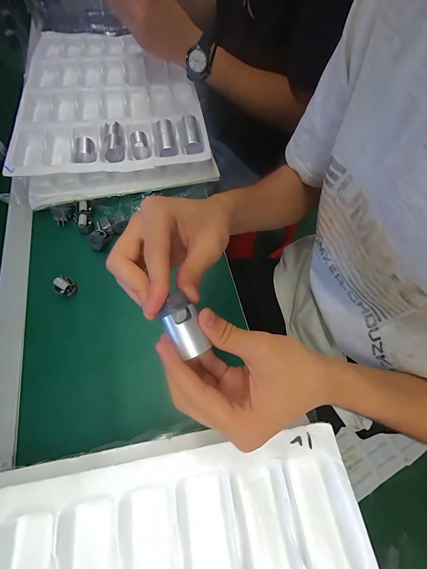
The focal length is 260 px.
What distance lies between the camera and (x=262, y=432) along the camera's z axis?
0.18 m

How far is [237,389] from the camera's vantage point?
0.693ft

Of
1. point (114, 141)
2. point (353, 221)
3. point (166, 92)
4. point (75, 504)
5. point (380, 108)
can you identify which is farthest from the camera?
point (166, 92)

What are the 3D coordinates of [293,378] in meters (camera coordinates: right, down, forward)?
(0.056, 0.066, 0.185)

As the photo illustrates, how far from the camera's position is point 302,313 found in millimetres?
438

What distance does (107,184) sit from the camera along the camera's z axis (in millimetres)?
436

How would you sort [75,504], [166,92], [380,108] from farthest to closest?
[166,92] → [380,108] → [75,504]

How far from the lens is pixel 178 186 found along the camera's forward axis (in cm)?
45.1

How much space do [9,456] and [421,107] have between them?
522mm

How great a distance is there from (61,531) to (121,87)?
656 mm

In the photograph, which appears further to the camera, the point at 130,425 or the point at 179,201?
the point at 130,425

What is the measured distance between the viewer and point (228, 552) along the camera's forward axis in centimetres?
20.3

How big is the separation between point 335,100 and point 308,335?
1.044ft

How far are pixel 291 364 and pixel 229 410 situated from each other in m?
0.05

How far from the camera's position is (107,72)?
53.3cm

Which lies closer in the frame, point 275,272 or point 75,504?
point 75,504

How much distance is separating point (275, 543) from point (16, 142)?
0.61 metres

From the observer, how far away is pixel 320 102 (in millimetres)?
309

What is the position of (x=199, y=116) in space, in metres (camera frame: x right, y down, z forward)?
(-0.024, -0.298, 0.466)

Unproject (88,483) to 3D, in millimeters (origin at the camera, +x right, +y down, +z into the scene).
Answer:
(-100, 160, 211)

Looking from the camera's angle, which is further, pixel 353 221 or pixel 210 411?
pixel 353 221

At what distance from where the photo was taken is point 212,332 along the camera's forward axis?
0.20 meters

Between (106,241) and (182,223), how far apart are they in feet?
0.79
